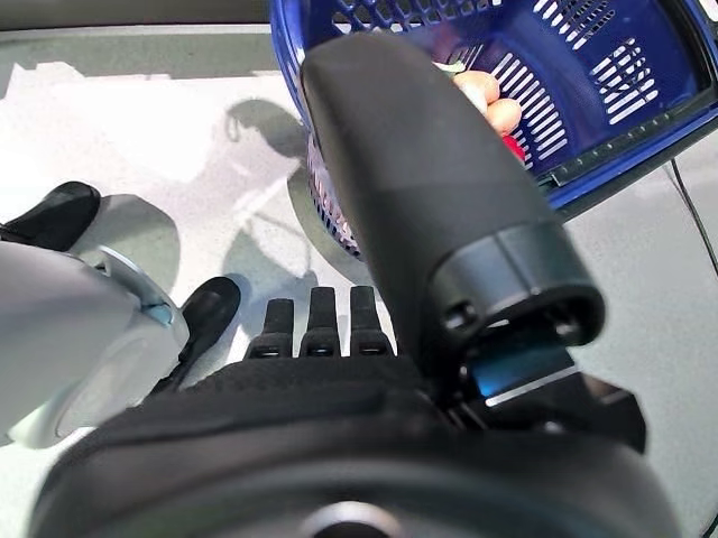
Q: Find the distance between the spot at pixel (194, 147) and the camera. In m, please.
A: 0.545 meters.
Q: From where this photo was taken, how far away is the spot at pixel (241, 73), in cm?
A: 59.8 centimeters.
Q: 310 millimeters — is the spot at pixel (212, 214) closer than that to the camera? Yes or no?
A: No.
